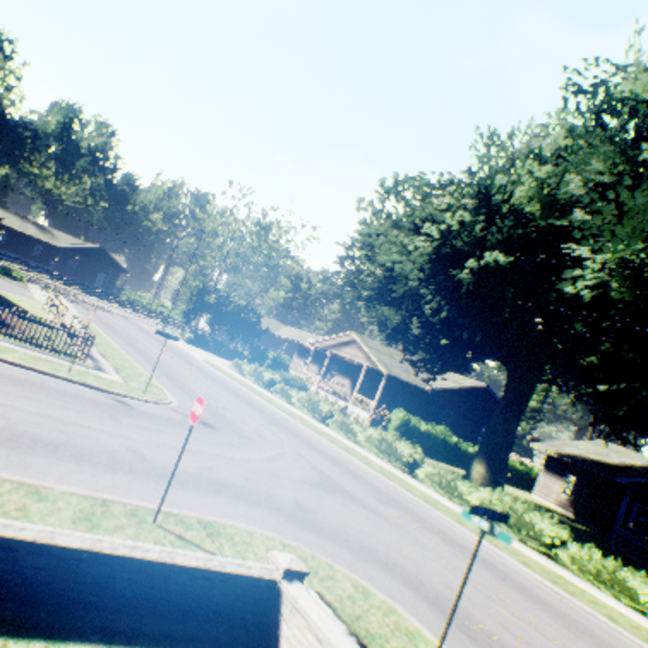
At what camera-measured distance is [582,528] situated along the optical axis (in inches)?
1445

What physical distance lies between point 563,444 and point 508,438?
16623 mm

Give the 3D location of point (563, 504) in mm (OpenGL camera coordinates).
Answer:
(16198, -12515, -41859)

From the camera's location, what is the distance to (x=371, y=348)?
45.6 meters

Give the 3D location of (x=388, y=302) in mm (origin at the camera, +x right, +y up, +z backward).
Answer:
(3667, 1325, -34222)

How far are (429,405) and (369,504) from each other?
2873 centimetres

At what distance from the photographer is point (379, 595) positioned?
10706 millimetres

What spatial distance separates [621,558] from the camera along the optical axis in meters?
31.1

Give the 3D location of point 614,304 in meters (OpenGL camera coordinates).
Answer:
(12.18, 0.90, -25.74)

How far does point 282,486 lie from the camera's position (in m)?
15.7

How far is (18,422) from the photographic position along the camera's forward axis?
11.2 m

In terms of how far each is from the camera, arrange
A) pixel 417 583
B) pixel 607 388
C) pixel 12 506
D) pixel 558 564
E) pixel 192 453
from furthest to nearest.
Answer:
pixel 607 388
pixel 558 564
pixel 192 453
pixel 417 583
pixel 12 506

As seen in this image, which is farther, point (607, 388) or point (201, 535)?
point (607, 388)

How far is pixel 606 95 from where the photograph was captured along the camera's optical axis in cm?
2884

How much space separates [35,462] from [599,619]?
15.5 metres

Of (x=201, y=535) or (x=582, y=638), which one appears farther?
(x=582, y=638)

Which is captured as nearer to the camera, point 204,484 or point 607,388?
point 204,484

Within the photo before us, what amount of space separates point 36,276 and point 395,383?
4172cm

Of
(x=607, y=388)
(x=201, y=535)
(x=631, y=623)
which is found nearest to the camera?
(x=201, y=535)

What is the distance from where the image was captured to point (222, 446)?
56.4ft

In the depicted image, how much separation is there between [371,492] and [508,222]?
13.1 m

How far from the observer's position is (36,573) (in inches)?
229

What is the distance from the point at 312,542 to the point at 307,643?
5.24 meters
